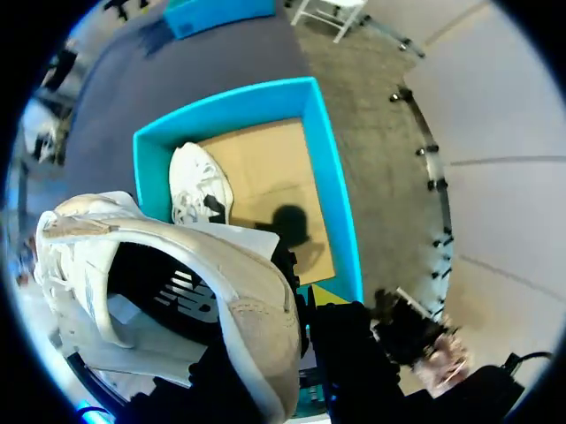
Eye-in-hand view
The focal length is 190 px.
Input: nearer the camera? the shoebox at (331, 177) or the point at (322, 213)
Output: shoebox at (331, 177)
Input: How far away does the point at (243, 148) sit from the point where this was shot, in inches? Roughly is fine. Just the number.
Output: 14
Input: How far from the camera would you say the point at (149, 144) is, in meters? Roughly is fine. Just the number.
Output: 0.23
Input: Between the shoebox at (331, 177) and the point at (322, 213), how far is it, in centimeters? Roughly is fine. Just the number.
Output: 12
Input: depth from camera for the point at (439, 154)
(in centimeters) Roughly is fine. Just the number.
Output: 112
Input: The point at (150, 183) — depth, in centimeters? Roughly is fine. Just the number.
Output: 24
